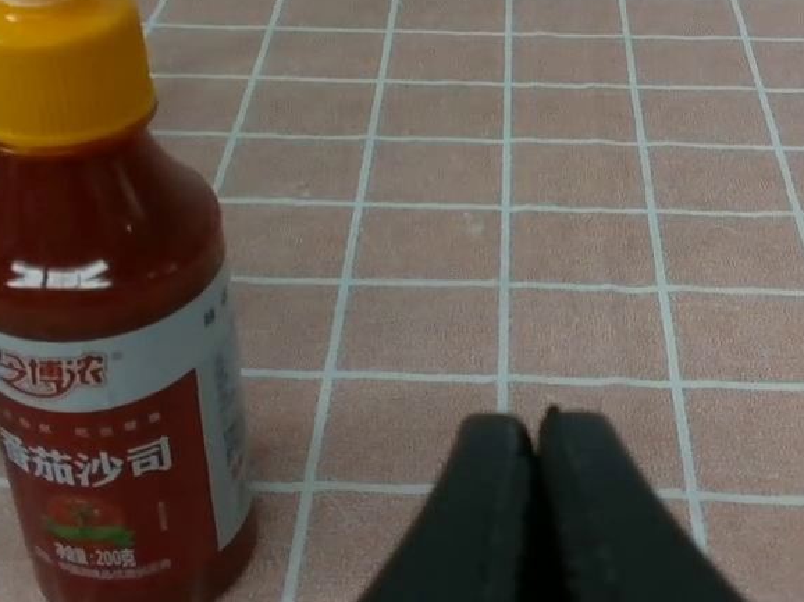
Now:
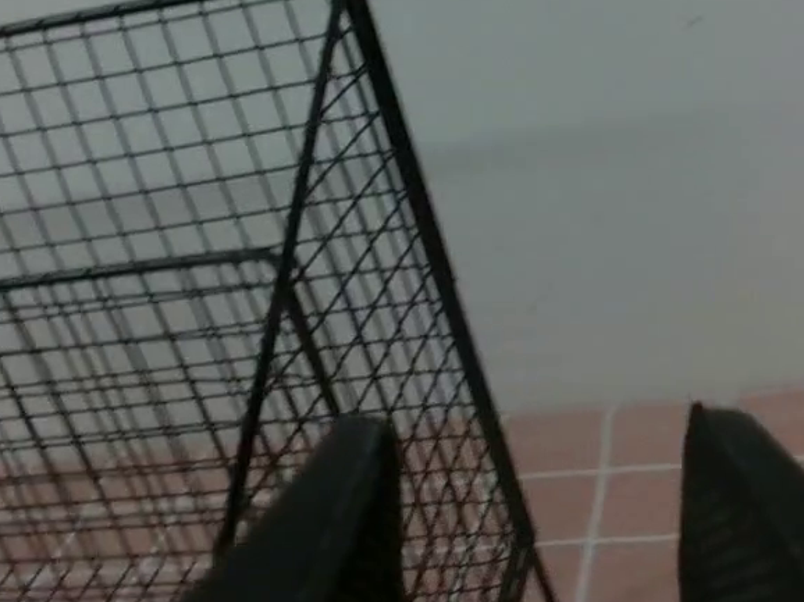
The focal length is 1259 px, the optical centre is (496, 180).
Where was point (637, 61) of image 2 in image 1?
out of view
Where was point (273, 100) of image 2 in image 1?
out of view
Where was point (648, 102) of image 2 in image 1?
out of view
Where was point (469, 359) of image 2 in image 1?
out of view
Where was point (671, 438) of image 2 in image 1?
out of view
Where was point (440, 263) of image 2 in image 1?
out of view
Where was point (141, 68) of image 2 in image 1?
out of view
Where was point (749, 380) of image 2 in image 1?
out of view
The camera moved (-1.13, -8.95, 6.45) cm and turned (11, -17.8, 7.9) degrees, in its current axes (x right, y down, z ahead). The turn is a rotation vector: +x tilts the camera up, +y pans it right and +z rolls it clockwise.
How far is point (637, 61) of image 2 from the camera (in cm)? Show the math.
Same point in image 1: out of view, so can't triangulate
Depth by eye ≈ 47.2 cm
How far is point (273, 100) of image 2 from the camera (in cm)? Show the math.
Same point in image 1: out of view, so can't triangulate
Depth by eye ≈ 50.6 cm
